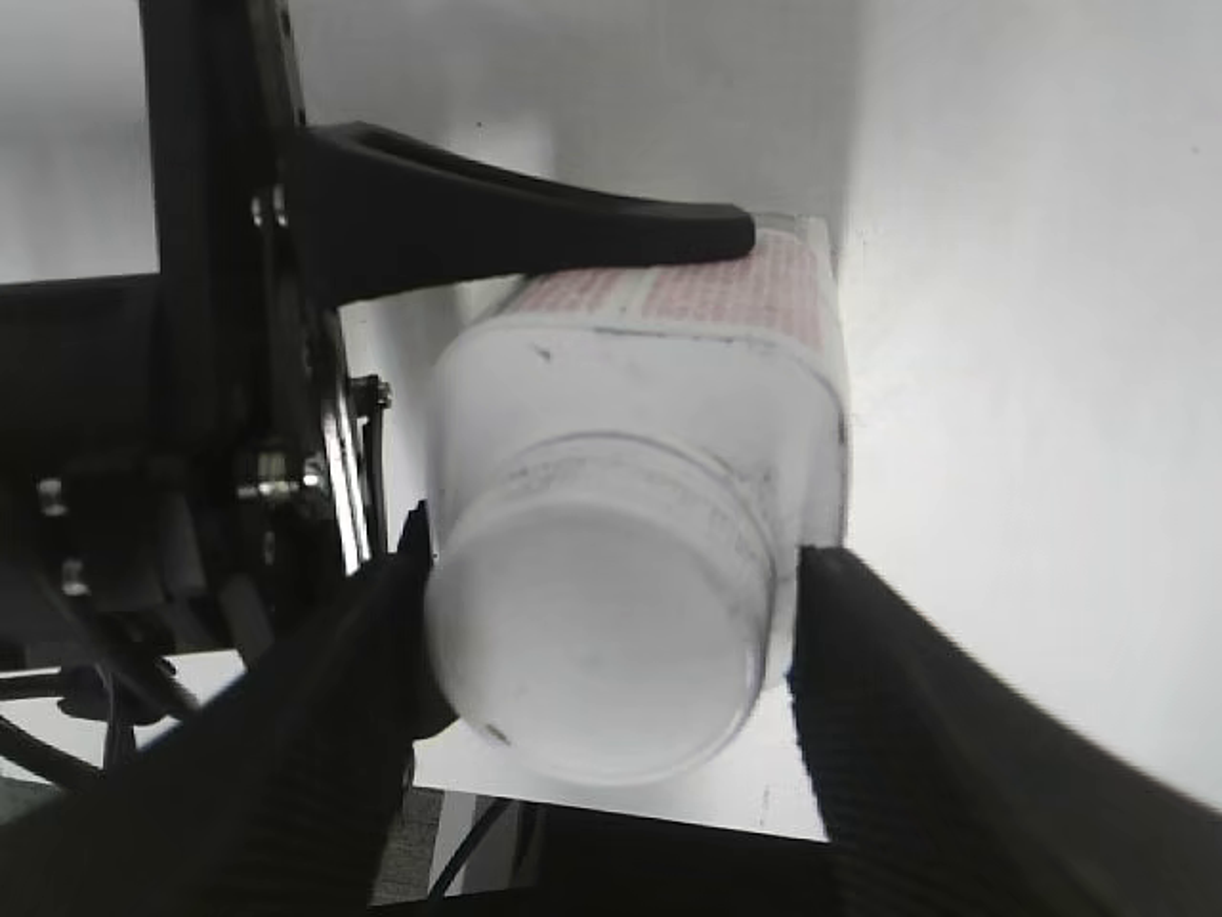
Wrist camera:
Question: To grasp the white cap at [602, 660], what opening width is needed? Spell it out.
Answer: three centimetres

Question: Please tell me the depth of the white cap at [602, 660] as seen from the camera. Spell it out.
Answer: ten centimetres

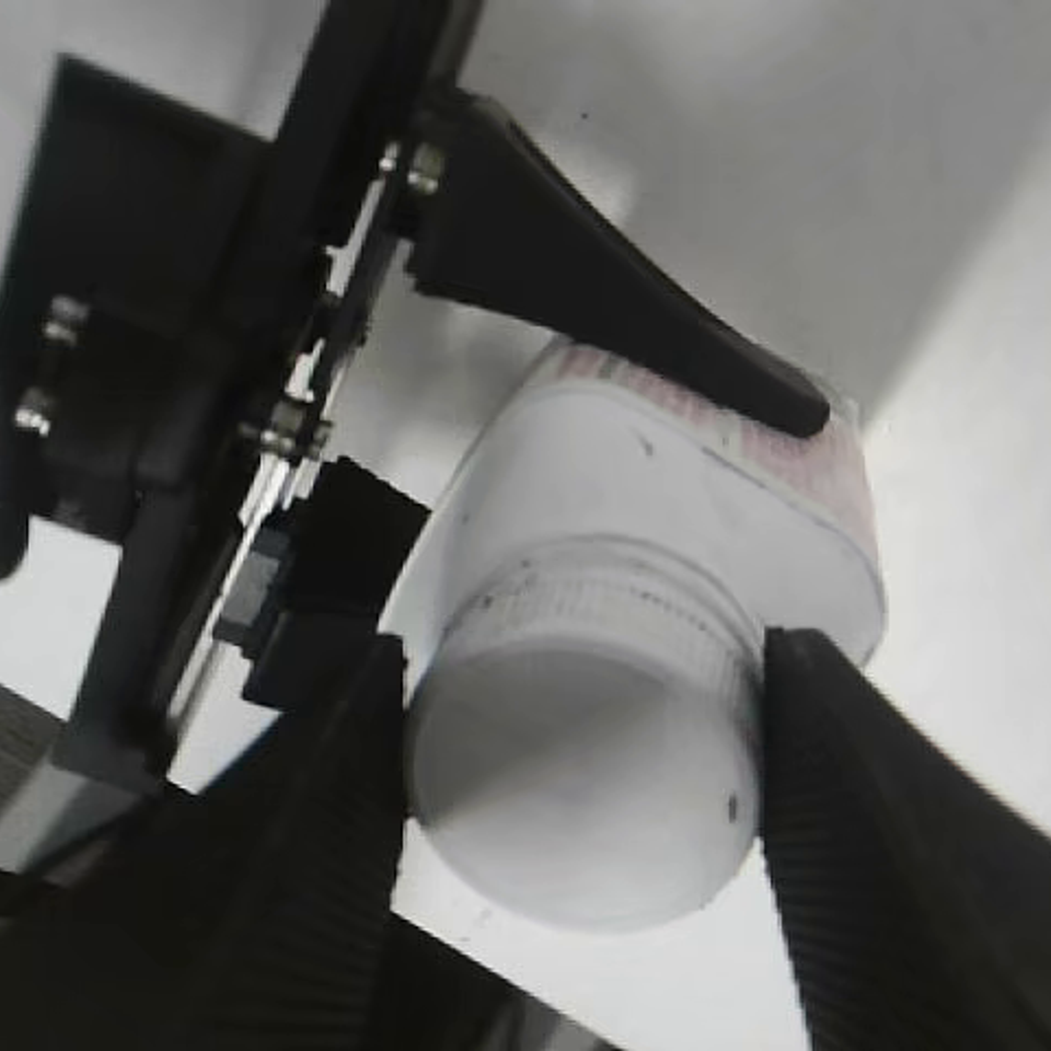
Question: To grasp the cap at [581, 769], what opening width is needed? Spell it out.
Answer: three centimetres

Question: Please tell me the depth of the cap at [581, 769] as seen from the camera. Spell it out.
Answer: eleven centimetres

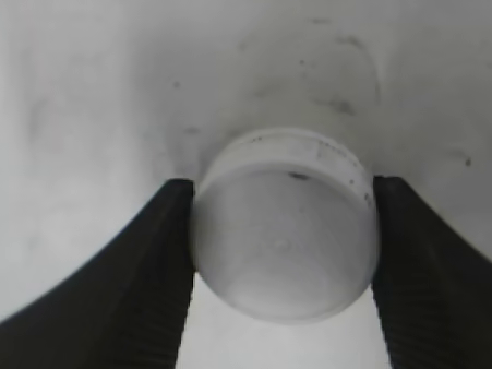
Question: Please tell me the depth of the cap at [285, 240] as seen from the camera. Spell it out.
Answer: ten centimetres

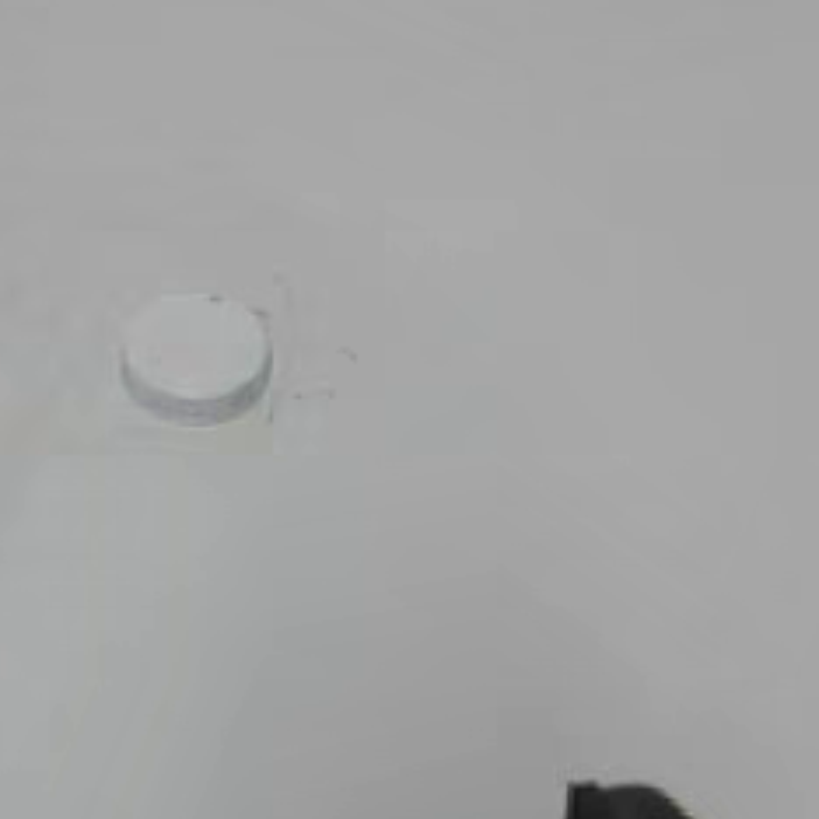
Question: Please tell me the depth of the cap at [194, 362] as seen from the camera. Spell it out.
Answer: forty-five centimetres

